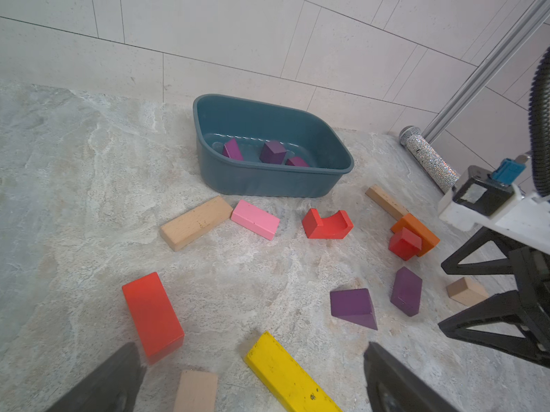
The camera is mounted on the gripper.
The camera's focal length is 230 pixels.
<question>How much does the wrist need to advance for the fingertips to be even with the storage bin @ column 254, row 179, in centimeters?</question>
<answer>approximately 24.3 centimeters</answer>
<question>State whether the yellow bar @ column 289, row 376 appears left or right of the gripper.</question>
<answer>right</answer>
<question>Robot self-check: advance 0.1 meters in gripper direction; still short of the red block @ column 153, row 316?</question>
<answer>no</answer>
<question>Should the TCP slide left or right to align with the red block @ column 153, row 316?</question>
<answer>left</answer>
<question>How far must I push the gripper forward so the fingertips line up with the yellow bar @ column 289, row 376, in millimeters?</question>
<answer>approximately 59 millimeters</answer>
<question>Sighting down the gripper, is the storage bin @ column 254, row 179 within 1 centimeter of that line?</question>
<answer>no</answer>
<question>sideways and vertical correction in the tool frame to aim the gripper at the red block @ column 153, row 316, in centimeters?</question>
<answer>left by 8.6 centimeters, down by 7.4 centimeters</answer>
